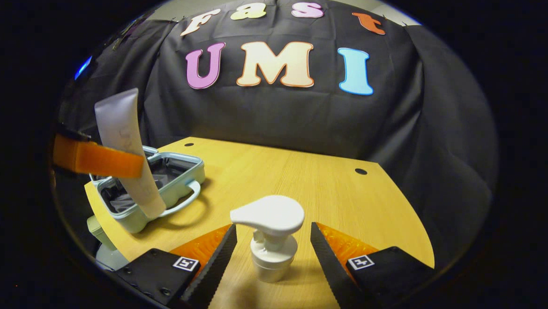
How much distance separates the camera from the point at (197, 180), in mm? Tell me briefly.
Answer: About 384 millimetres from the camera.
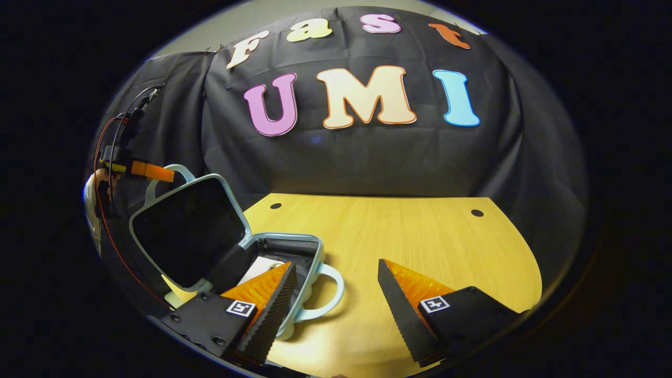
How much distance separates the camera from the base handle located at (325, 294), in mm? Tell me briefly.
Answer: About 309 millimetres from the camera.
